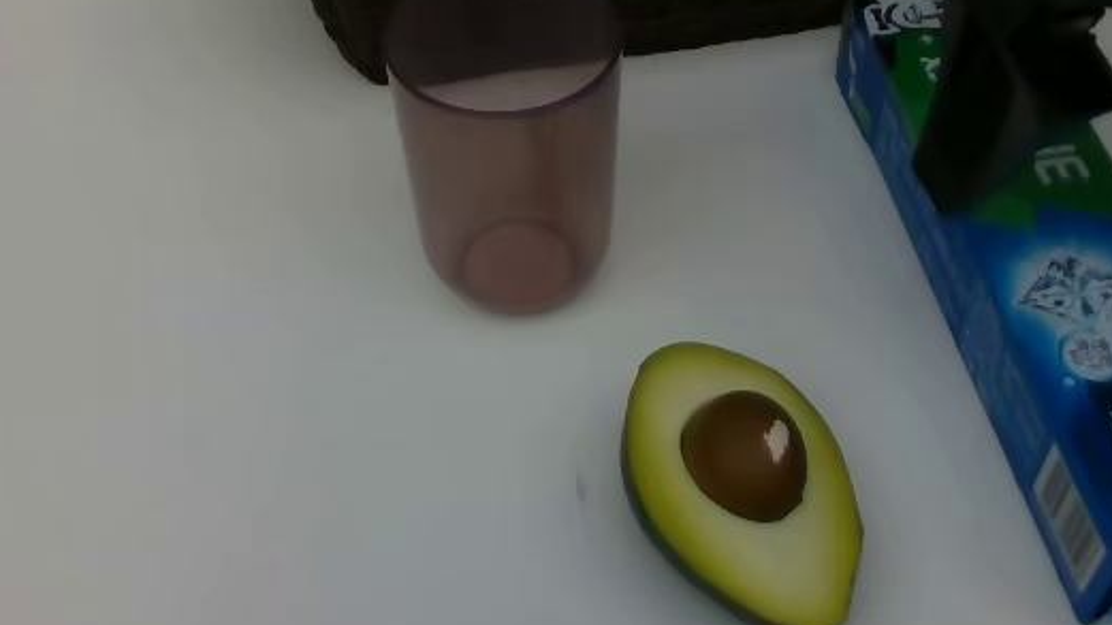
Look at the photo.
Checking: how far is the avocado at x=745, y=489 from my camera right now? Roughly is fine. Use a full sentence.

The depth of the avocado at x=745, y=489 is 36 cm.

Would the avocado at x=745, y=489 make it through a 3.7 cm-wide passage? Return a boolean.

False

